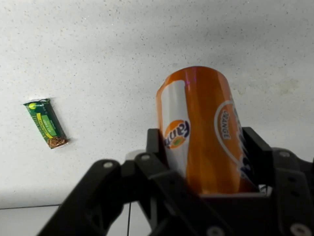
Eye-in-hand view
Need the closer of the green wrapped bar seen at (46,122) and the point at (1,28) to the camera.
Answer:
The point at (1,28)
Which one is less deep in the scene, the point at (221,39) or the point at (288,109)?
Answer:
The point at (221,39)
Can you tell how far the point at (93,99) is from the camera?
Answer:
49.6cm
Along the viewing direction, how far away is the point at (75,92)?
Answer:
48.6cm
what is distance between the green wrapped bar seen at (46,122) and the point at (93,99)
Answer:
11.0cm
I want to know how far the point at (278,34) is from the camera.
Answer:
43.1cm
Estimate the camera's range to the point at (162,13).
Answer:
40.7cm
